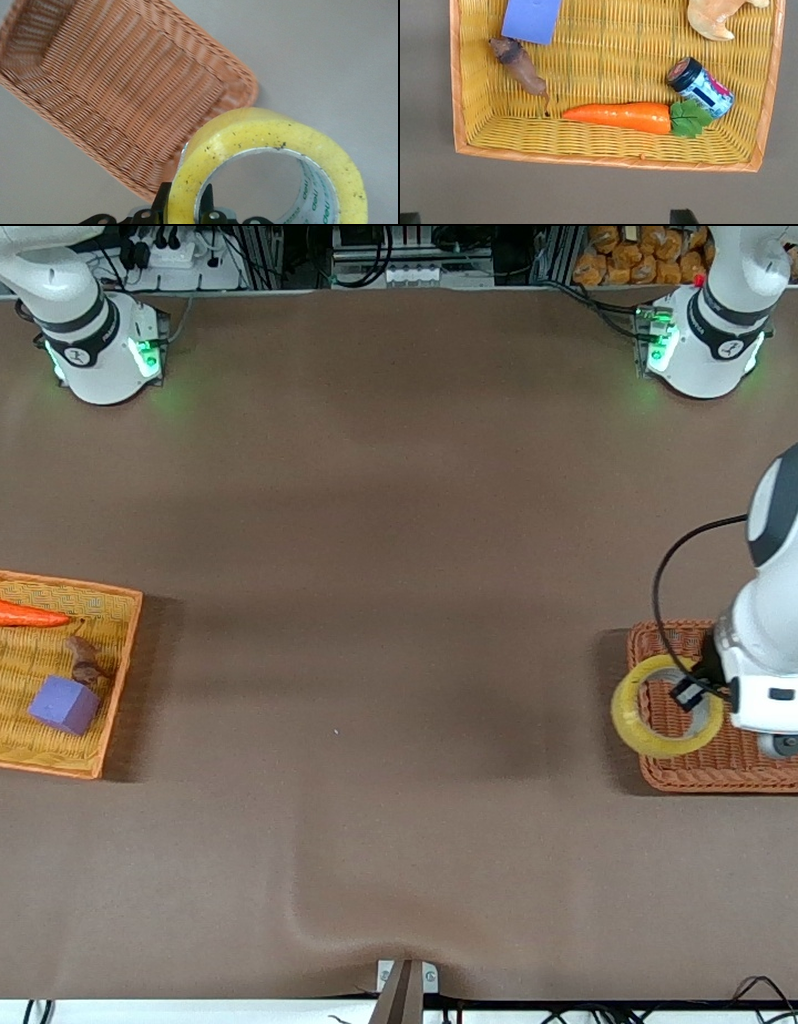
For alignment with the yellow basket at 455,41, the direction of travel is left.
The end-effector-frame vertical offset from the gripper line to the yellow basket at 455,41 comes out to 47 millimeters up.
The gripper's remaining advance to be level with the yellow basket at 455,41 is 337 millimeters.
